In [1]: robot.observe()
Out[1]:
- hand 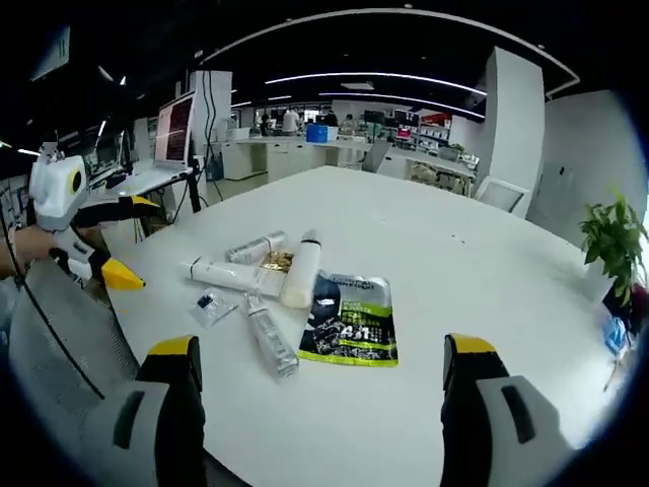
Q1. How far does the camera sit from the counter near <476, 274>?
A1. ~0.35m

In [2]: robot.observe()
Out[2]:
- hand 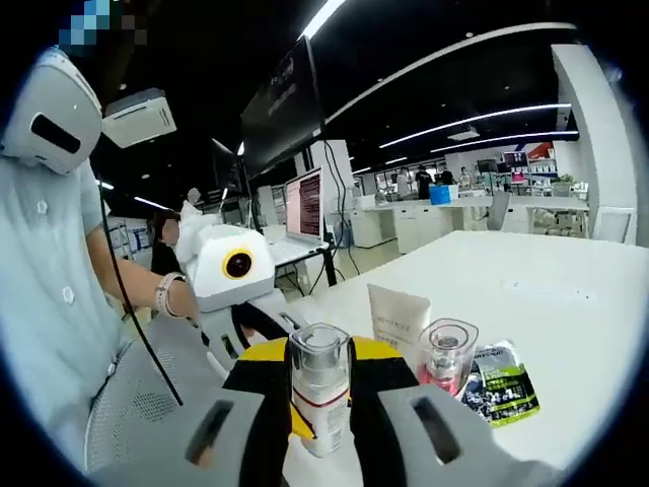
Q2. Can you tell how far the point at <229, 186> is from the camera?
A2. ~1.48m

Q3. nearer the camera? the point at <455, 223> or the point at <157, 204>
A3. The point at <455, 223>

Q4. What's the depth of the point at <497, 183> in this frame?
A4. ~3.71m

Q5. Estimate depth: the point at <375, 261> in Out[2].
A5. ~3.02m

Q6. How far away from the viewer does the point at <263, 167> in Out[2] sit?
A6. ~0.75m

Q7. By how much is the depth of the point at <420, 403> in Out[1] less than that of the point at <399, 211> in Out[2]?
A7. 2.79m

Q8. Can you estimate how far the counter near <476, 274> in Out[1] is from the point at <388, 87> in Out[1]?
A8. ~5.98m

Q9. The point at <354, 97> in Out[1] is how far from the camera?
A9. ~4.92m

